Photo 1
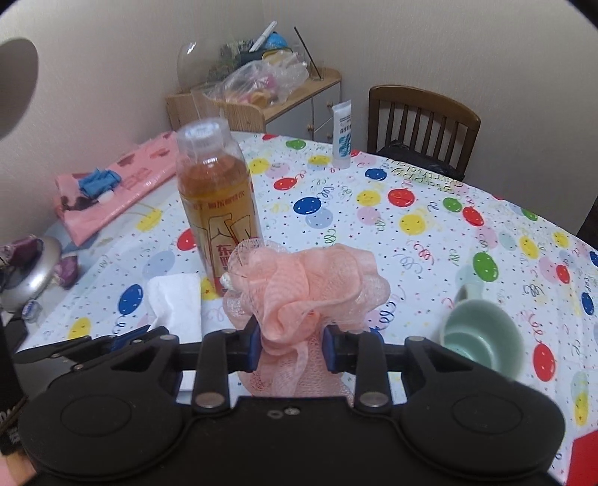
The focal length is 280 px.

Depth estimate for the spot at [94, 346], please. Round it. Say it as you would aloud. eighteen centimetres
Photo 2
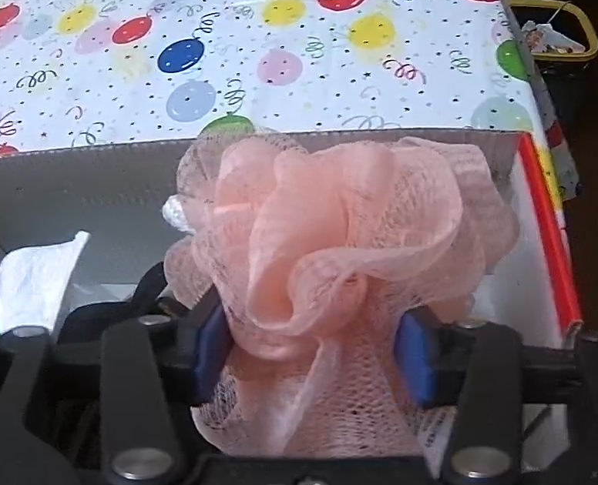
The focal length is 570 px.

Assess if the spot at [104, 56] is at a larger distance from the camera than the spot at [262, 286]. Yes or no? yes
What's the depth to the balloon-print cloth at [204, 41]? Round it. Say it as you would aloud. forty-five centimetres
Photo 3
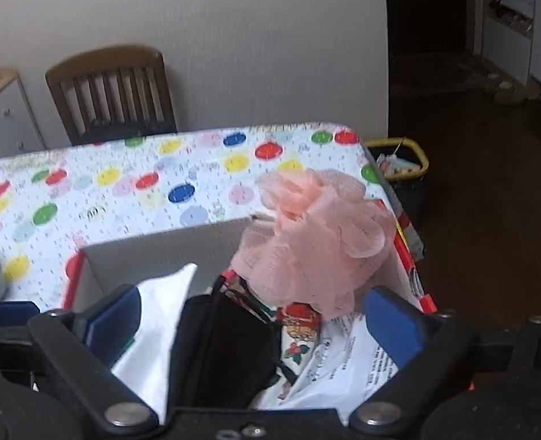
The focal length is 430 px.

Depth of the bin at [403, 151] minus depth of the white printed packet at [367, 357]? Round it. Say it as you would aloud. one hundred twenty-four centimetres
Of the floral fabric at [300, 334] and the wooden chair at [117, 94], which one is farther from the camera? the wooden chair
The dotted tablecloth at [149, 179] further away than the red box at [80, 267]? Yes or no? yes
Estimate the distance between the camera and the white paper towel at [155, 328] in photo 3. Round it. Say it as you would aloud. twenty-nine centimetres
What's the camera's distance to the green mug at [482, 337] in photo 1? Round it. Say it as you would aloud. twenty-one centimetres
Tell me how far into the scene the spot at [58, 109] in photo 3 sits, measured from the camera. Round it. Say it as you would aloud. one hundred thirty centimetres
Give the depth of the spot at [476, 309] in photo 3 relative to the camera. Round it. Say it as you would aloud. one hundred twenty-one centimetres
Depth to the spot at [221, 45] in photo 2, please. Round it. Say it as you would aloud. forty-five centimetres
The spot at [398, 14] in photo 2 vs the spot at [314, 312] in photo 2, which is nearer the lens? the spot at [314, 312] in photo 2
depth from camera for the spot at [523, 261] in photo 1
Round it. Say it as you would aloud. thirty-one centimetres
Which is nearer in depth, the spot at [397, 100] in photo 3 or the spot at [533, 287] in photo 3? the spot at [533, 287] in photo 3
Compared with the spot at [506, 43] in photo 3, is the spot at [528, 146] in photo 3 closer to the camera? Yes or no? yes
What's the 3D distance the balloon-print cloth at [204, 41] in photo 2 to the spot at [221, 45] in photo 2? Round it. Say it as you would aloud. two centimetres
